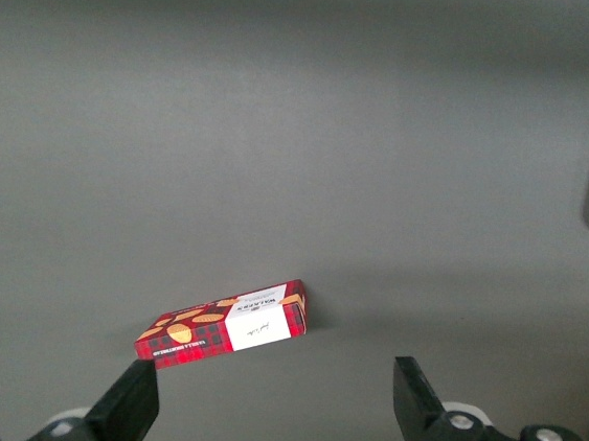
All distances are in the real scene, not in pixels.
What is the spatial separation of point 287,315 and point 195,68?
13.17 inches

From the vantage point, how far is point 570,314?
21.64 inches

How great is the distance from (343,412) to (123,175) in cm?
46.0

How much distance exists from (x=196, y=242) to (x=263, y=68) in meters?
0.248

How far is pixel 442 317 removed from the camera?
22.05 inches

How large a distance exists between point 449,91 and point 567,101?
0.152 metres

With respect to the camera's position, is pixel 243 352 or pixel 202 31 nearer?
pixel 202 31

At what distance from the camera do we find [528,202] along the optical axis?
53.2cm

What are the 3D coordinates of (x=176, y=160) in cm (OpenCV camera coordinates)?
(-15.7, -8.0, 54.5)

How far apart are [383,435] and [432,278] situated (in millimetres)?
257

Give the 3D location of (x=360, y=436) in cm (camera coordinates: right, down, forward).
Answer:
(9.9, 32.4, 59.6)

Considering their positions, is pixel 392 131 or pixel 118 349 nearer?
pixel 392 131

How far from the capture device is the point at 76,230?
564mm

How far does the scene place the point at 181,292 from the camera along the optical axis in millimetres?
569

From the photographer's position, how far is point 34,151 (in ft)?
1.812

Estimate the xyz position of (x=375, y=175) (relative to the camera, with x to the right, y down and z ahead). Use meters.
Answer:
(0.107, -0.060, 0.536)

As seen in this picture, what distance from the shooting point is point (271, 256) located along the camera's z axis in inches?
22.00

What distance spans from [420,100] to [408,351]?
13.99 inches

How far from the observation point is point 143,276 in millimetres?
569

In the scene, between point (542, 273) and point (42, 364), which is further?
point (42, 364)

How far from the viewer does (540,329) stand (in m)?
0.555
